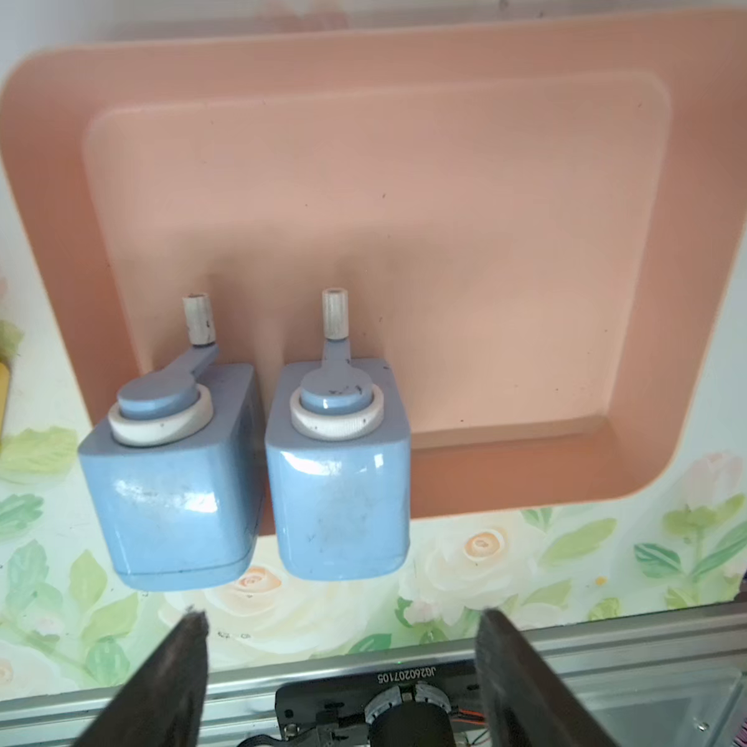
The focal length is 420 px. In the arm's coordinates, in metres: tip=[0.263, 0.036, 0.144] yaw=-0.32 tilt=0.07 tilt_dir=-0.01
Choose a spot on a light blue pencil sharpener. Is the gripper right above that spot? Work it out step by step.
Light blue pencil sharpener: pixel (338, 434)
Where the gripper would land: (335, 472)
Error right in the picture ~ 0.001 m
Error up in the picture ~ 0.012 m
Picture right, in the arm's axes = (cos(yaw), sin(yaw)) = (cos(-0.32), sin(-0.32)) = (0.949, -0.315)
Picture up, in the arm's axes = (-sin(yaw), cos(yaw)) = (0.315, 0.949)
Move = error right * picture right + error up * picture up = 0.001 * (0.949, -0.315) + 0.012 * (0.315, 0.949) = (0.005, 0.011) m
Goal = tip + move = (0.263, 0.036) + (0.005, 0.011) = (0.268, 0.047) m
Length of the move = sqrt(0.005**2 + 0.011**2) = 0.012 m
Lined up (within 0.02 m)? 0.012 < 0.02, so yes
